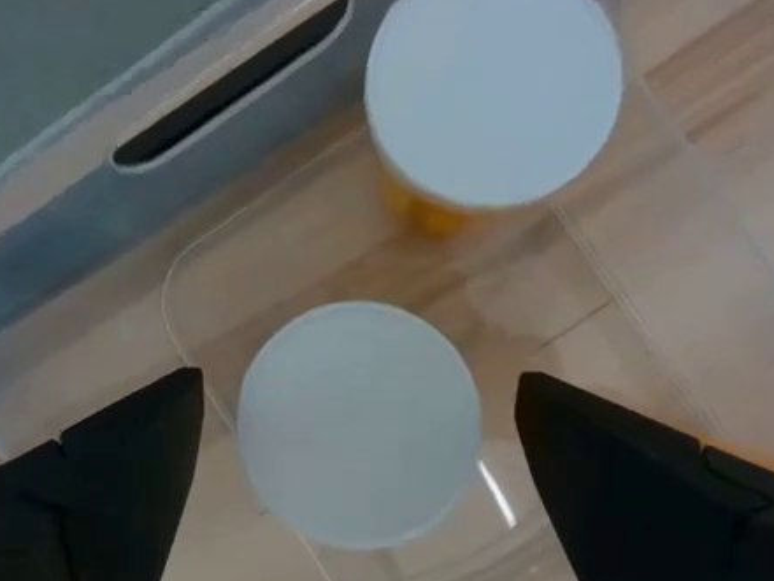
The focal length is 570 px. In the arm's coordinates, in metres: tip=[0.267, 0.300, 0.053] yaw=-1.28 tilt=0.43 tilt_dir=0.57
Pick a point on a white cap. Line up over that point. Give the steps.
White cap: pixel (495, 58)
Spot straight below the gripper: (371, 403)
Error right in the image ~ 0.022 m
Error up in the image ~ 0.060 m
Image right, in the arm's axes = (cos(yaw), sin(yaw)) = (cos(-1.28), sin(-1.28)) = (0.287, -0.958)
Image up, in the arm's axes = (-sin(yaw), cos(yaw)) = (0.958, 0.287)
Move = error right * image right + error up * image up = 0.022 * (0.287, -0.958) + 0.060 * (0.958, 0.287) = (0.064, -0.004) m
Target = tip + move = (0.267, 0.300) + (0.064, -0.004) = (0.331, 0.296) m
Length of the move = sqrt(0.064**2 + (-0.004)**2) = 0.064 m
Lined up already (within 0.02 m)? 0.064 >= 0.02, so no
